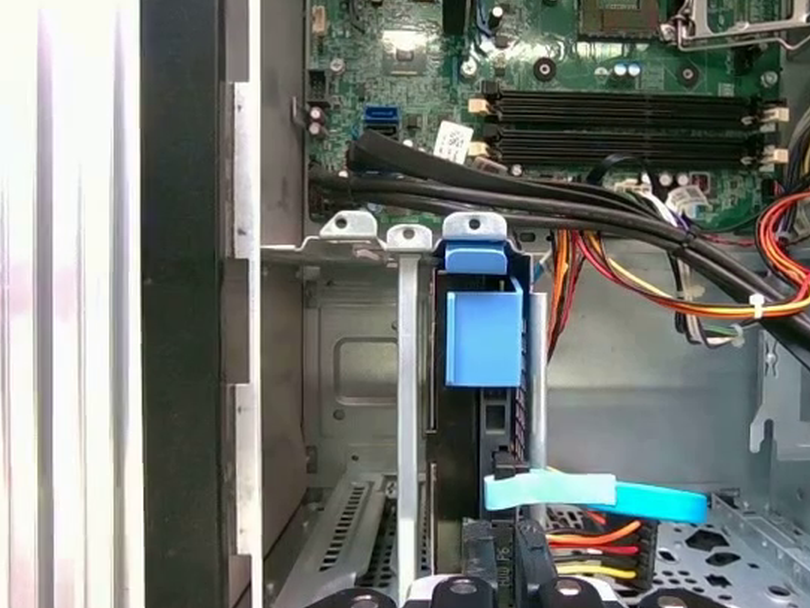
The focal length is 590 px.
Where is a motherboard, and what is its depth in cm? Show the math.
Position in the image: (525, 53)
Endpoints: (308, 72), (777, 85)
Size in pixels = √((777 − 308)² + (85 − 72)²) = 469 px
Real size ≈ 23.9 cm
Depth = focal length × real size / size in pixels = 590 × 23.9 / 469 = 30.1 cm
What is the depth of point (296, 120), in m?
0.281
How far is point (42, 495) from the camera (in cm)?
31.5
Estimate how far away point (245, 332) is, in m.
0.152
